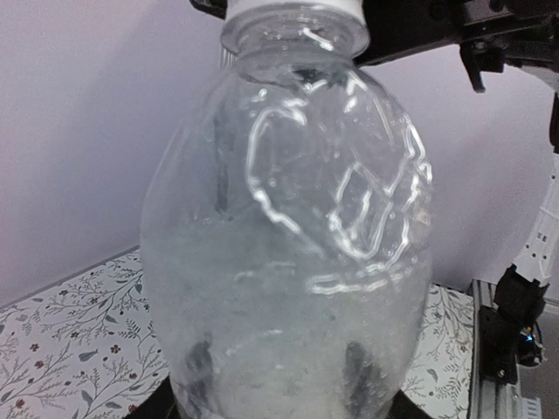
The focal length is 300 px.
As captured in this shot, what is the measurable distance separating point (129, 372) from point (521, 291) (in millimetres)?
571

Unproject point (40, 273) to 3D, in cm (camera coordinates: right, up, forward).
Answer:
(-47.3, -13.6, 45.6)

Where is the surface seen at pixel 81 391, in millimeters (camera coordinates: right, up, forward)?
(-255, -242, 278)

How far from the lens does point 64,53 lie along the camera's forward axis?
0.401 metres

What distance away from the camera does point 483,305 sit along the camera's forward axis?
48.1 centimetres

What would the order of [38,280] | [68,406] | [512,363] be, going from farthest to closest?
[38,280], [512,363], [68,406]

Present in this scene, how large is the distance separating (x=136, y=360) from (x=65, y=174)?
37.2 cm

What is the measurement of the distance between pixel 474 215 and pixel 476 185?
67mm

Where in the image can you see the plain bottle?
[288, 263]

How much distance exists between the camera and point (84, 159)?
504 mm

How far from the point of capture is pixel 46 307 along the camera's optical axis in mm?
403

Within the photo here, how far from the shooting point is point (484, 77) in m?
0.459

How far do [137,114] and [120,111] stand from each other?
0.146 ft

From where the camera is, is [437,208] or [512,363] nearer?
[512,363]

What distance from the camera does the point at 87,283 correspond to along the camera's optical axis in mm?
492

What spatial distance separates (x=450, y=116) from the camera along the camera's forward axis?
516 mm

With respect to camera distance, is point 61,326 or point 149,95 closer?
point 61,326

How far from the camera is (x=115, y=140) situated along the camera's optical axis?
1.829ft
